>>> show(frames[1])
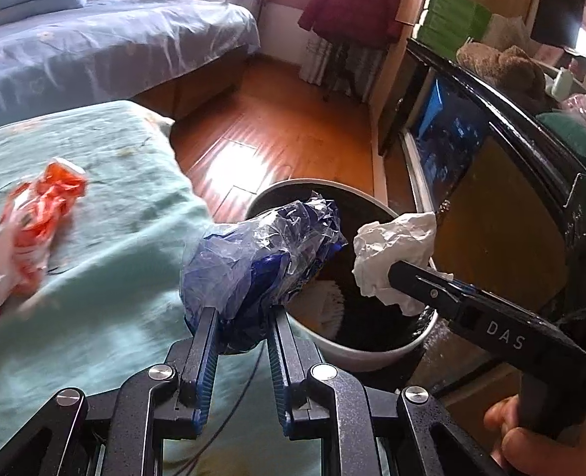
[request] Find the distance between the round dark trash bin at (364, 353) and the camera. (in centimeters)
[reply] 20.0
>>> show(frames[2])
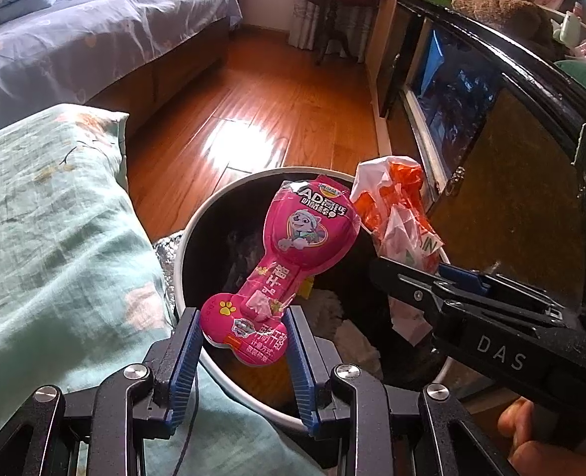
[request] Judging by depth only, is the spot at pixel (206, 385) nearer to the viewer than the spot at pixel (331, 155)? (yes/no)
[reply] yes
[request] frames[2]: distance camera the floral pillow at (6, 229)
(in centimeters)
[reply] 13.9
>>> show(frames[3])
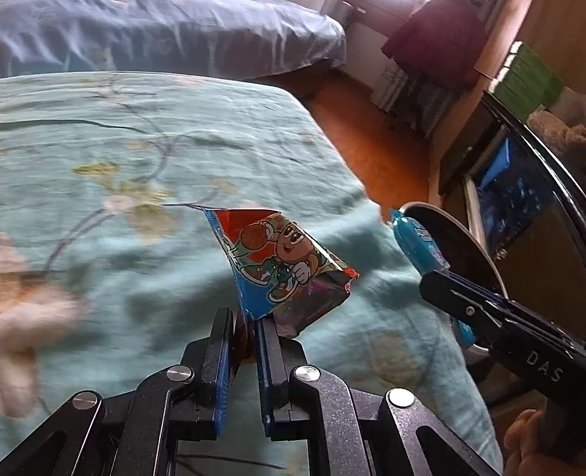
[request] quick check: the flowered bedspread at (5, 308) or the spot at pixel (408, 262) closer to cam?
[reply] flowered bedspread at (5, 308)
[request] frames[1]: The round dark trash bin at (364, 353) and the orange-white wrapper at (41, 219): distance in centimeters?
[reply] 22.5
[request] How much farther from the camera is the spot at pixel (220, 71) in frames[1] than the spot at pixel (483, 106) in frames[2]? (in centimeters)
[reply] 83.0
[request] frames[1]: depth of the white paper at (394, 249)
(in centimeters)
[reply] 18.8
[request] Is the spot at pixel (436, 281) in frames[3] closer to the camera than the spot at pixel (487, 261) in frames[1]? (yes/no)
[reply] yes
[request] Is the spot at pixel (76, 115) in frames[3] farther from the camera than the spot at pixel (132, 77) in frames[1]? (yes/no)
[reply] no
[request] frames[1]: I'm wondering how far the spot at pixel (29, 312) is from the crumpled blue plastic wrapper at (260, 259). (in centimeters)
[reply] 14.0
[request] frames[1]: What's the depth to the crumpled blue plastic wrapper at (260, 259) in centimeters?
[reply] 11.4
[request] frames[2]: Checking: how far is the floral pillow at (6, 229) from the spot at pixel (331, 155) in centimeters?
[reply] 106.7
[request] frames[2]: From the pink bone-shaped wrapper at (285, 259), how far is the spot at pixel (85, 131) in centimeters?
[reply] 24.1
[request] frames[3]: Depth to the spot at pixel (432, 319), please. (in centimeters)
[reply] 20.7
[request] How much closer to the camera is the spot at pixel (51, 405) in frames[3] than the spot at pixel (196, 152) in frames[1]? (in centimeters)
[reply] 102.1
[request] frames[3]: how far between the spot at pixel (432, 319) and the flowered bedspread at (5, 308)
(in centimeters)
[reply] 26.8
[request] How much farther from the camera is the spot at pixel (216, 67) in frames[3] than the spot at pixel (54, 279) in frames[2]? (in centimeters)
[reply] 53.6
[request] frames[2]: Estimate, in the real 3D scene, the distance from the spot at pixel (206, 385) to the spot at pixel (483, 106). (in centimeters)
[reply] 60.0
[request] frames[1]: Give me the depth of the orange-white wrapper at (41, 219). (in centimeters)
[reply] 13.3
